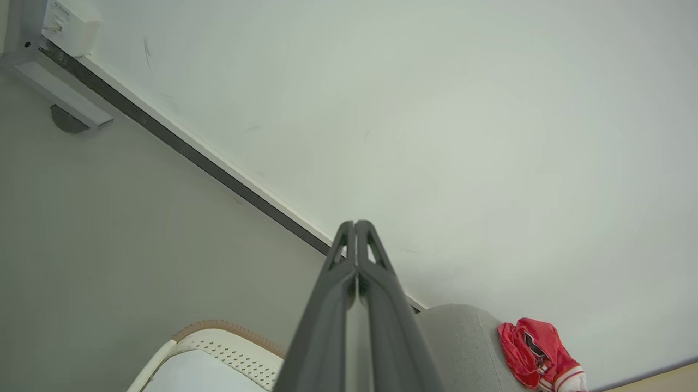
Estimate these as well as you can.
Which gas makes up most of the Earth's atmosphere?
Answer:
Nitrogen
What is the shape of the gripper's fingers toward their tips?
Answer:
The gripper's fingers are long and taper toward their tips.
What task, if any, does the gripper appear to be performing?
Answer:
No clear task; the gripper appears empty
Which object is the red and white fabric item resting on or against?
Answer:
The red and white fabric item is resting against a grey, rounded, cushion-like object.
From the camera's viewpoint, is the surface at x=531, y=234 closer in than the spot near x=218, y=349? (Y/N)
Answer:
N
